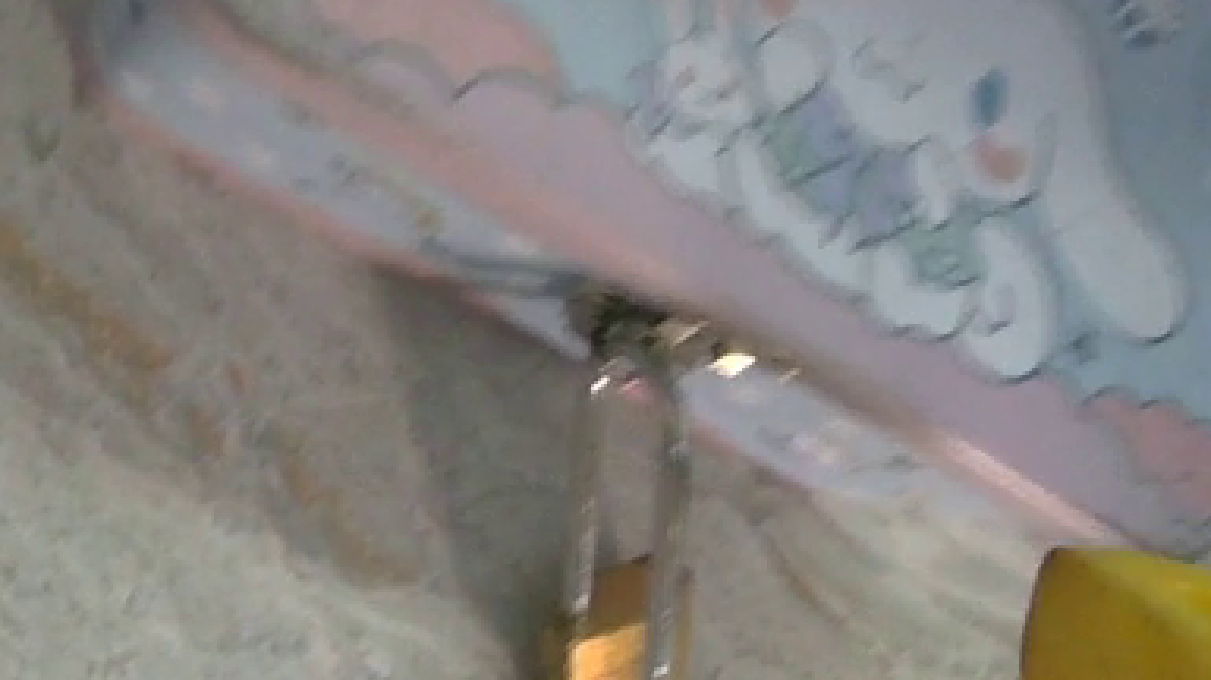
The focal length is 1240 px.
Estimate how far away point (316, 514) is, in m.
0.197
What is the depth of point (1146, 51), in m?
0.184
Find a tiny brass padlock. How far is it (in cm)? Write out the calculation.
Location: (614, 650)
Edge pixels: (568, 558), (687, 573)
Apparent size = sqrt((687 - 568)^2 + (573 - 558)^2) = 120 px
Actual size: about 2.0 cm
Distance from the camera = focal length * actual size / apparent size = 1240 * 2.0 / 120 = 20.7 cm
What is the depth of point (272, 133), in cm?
16.0
